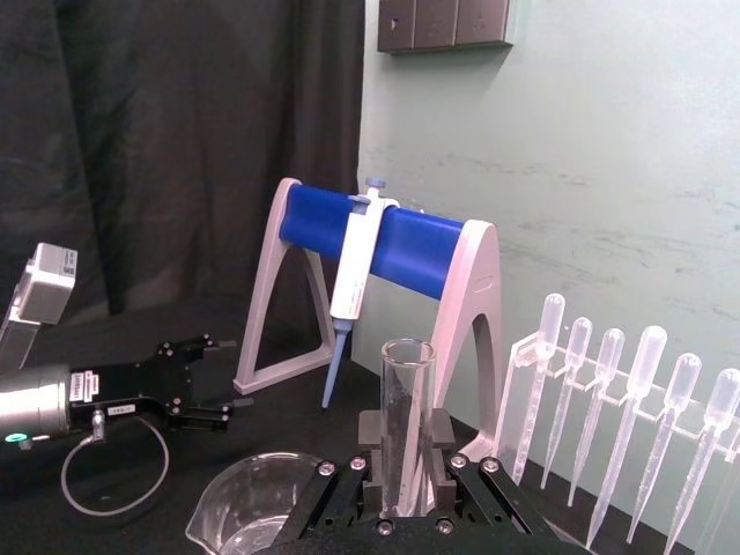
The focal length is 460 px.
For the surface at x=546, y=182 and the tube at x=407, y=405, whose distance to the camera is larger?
the surface at x=546, y=182
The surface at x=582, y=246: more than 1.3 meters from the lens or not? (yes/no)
no
